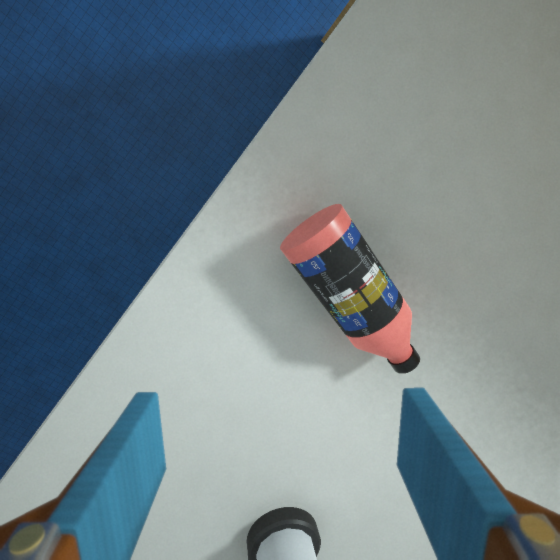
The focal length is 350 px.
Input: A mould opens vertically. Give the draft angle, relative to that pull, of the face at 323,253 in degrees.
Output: ~76 deg
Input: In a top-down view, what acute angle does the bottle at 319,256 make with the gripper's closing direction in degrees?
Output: ~54 deg
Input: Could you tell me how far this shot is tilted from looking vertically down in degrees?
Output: ~18 deg
